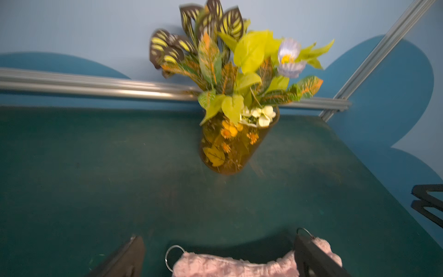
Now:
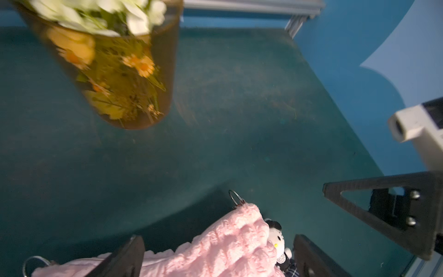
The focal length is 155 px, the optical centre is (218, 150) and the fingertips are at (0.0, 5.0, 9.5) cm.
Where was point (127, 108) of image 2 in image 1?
[223, 160]
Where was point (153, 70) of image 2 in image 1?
[256, 141]
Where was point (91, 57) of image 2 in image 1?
[235, 133]
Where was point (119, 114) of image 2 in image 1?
[218, 163]
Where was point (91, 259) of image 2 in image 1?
[212, 255]
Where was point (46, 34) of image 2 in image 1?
[221, 123]
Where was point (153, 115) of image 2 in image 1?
[237, 166]
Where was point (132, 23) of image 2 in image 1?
[260, 120]
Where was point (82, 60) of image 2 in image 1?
[231, 134]
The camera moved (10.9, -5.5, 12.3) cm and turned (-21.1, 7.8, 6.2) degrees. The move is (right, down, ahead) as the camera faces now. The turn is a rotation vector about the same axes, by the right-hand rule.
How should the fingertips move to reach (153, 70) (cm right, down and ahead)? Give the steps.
In image 1: (256, 141)
Lens distortion: small
Corrected for the turn = (256, 141) rotated by (21.1, -7.8, -6.2) degrees = (232, 77)
Disparity in x = 232 − 153 = 79 px
Pixels from centre = 232 − 218 = 14 px
Depth = (focal length × move right − pixels from centre × move ahead) / disparity = (155 × 10.9 − 14 × 12.3) / 79 = (1689.5 − 172.2) / 79 = 1517.3 / 79 = 19.2 cm
Right of the camera ≈ -8.1 cm
Down from the camera ≈ -9.3 cm
Offset = (right, down, depth) − fingertips = (-8.1, -9.3, 19.2) − (0.0, 5.0, 9.5) = (-8.1, -14.3, 9.7) cm
Between the fingers? no
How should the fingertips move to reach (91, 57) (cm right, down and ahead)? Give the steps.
In image 1: (235, 133)
Lens distortion: small
Corrected for the turn = (235, 133) rotated by (21.1, -7.8, -6.2) degrees = (209, 69)
Disparity in x = 209 − 91 = 118 px
Pixels from centre = 209 − 218 = -9 px
Depth = (focal length × move right − pixels from centre × move ahead) / disparity = (155 × 10.9 − (-9) × 12.3) / 118 = (1689.5 − (-110.7)) / 118 = 1800.2 / 118 = 15.3 cm
Right of the camera ≈ -12.6 cm
Down from the camera ≈ -8.6 cm
Offset = (right, down, depth) − fingertips = (-12.6, -8.6, 15.3) − (0.0, 5.0, 9.5) = (-12.6, -13.6, 5.8) cm
Between the fingers? no
